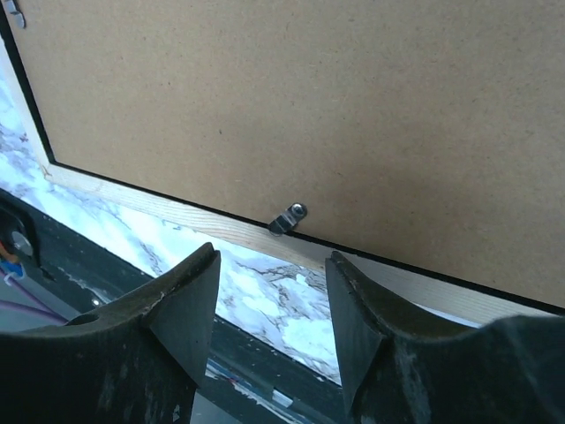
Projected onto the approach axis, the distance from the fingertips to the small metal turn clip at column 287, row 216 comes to 0.022 meters.
